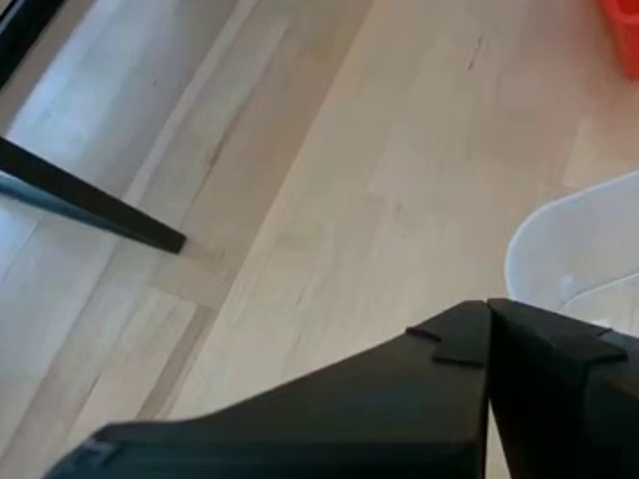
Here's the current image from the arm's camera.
Let me know the depth of the spot at (88,399).
A) 52.9 centimeters
B) 29.7 centimeters
C) 94.1 centimeters
D) 167.5 centimeters
B)
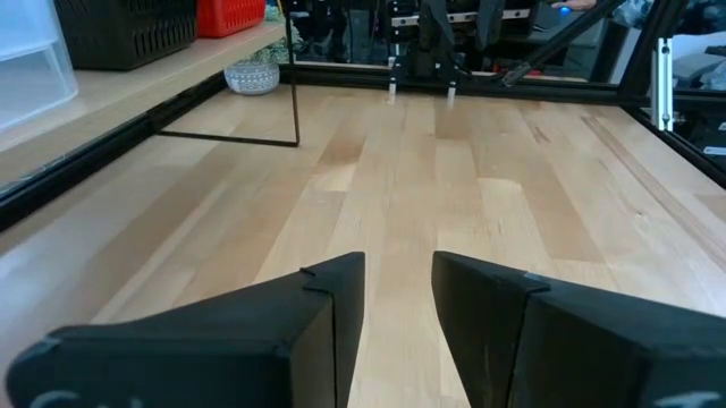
Let me know the depth of the spot at (281,152).
A) 47.3 centimeters
B) 122.5 centimeters
C) 197.1 centimeters
D) 76.1 centimeters
A)
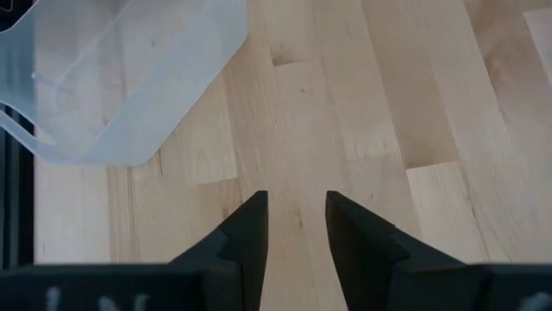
Let me know the depth of the spot at (17,113).
A) 10.3 centimeters
B) 43.3 centimeters
C) 16.6 centimeters
D) 26.8 centimeters
D)
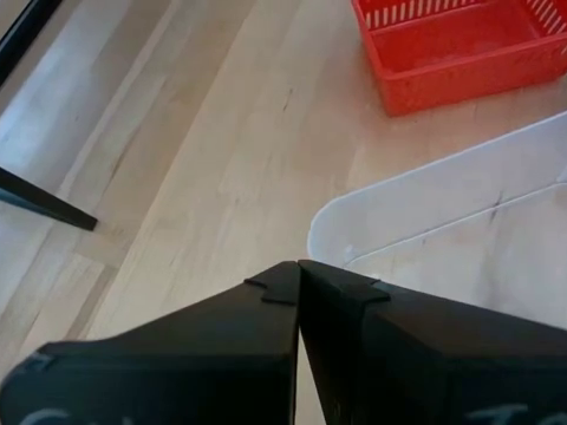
Let me know the depth of the spot at (365,403).
A) 2.9 centimeters
B) 5.5 centimeters
B)
